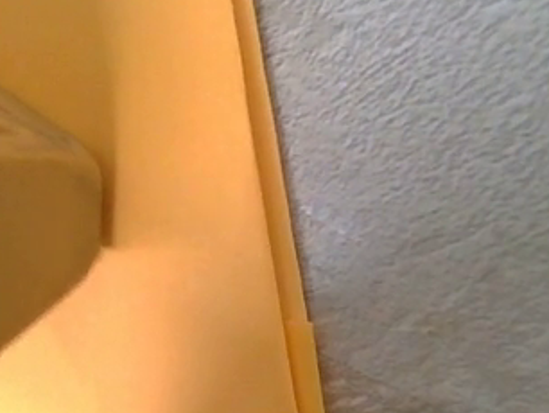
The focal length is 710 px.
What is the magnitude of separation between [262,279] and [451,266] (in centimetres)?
1.8

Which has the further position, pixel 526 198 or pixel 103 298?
pixel 103 298

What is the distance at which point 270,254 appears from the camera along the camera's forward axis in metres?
0.07

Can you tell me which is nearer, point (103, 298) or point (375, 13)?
point (375, 13)

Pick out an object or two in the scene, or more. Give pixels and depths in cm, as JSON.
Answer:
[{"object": "orange paper", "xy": [178, 171], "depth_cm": 7.4}]

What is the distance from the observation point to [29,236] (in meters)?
0.07

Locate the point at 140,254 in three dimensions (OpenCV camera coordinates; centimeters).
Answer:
(-1.5, 0.5, 7.9)

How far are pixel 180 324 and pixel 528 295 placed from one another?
3.6cm

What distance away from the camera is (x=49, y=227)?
71mm

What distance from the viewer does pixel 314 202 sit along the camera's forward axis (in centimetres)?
6.9

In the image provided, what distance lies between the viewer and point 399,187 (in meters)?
0.07

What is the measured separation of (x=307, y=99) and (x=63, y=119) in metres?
0.03

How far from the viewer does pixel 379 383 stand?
0.229ft

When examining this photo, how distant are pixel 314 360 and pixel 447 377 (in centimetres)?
1.3

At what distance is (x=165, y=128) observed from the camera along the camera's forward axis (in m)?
0.07

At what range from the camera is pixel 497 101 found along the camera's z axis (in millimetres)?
60

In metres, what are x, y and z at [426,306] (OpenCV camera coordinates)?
(0.013, 0.009, 0.066)
